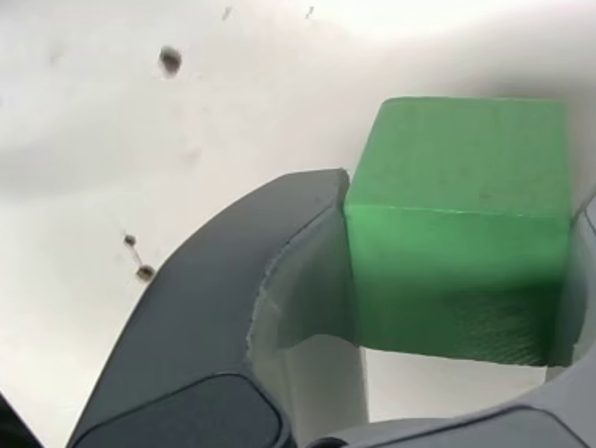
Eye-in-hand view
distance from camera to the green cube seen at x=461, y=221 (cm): 10.0
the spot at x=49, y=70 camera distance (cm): 27.8
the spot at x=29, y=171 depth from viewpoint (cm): 31.2
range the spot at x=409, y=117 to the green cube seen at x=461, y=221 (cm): 3.3
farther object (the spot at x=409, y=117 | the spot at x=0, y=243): spot at x=0, y=243
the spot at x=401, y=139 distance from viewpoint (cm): 11.8
